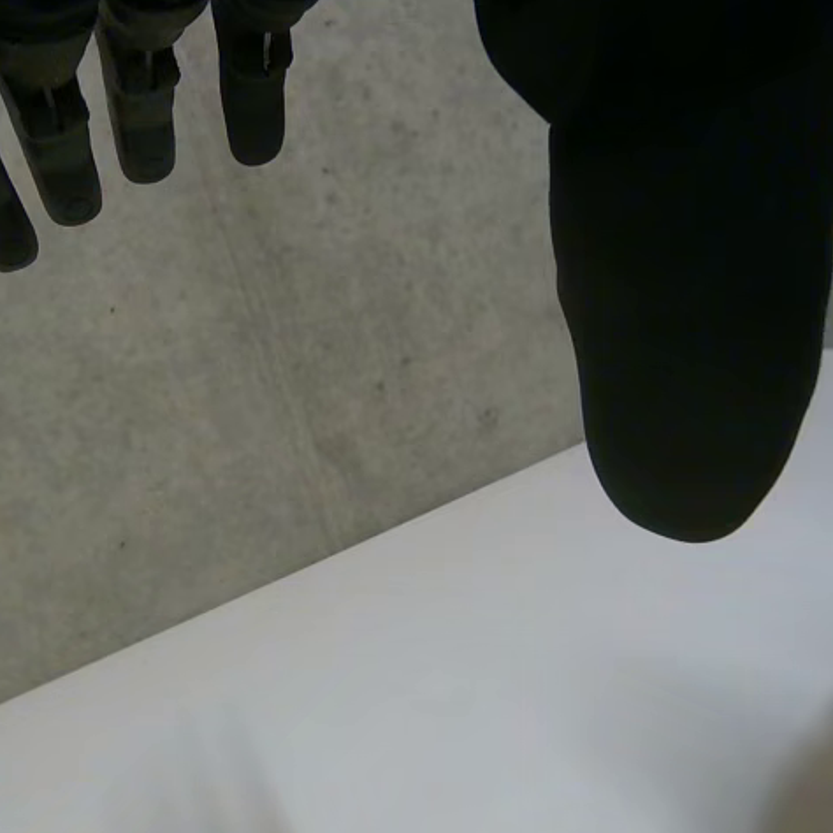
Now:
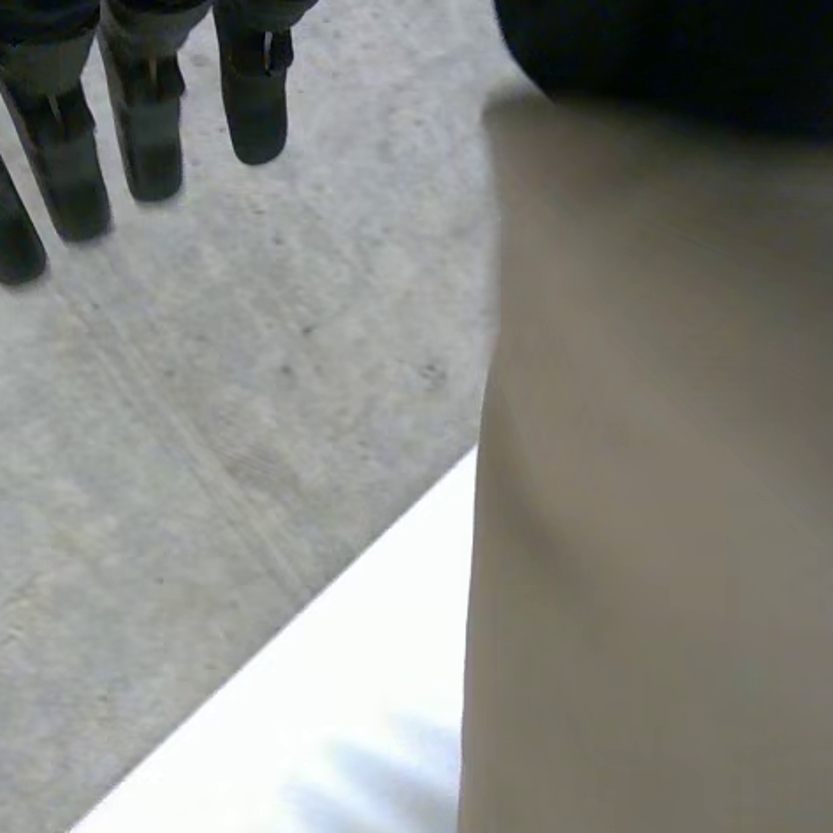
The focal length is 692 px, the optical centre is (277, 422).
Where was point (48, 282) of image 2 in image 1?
[235, 278]
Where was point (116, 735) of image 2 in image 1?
[190, 593]
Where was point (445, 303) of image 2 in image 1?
[517, 367]
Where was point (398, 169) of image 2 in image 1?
[521, 251]
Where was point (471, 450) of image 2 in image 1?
[493, 482]
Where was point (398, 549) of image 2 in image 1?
[412, 539]
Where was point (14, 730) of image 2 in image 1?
[131, 569]
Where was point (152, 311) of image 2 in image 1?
[299, 318]
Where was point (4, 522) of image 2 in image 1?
[161, 437]
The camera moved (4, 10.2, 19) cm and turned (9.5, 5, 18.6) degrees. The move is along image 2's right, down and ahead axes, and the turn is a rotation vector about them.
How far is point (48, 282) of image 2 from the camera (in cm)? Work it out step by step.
Match in image 1: (235, 278)
Lens distortion: small
With the camera's turn undone = (235, 278) rotated by (-9.5, -5, -18.6) degrees = (151, 422)
Parallax in y = 422 − 282 = 140 px
Pixels from centre = 422 − 422 = 0 px
Depth = (focal length × move down − pixels from centre × move ahead) / parallax = (692 × 10.2 − 0 × 19) / 140 = (7058.4 − 0) / 140 = 7058.4 / 140 = 50.4 cm
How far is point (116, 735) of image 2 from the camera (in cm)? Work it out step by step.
Match in image 1: (190, 593)
Lens distortion: small
With the camera's turn undone = (190, 593) rotated by (-9.5, -5, -18.6) degrees = (205, 753)
Parallax in x = 205 − 116 = 89 px
Pixels from centre = 205 − 277 = -72 px
Depth = (focal length × move right − pixels from centre × move ahead) / parallax = (692 × 4 − (-72) × 19) / 89 = (2768 − (-1368)) / 89 = 4136 / 89 = 46.5 cm
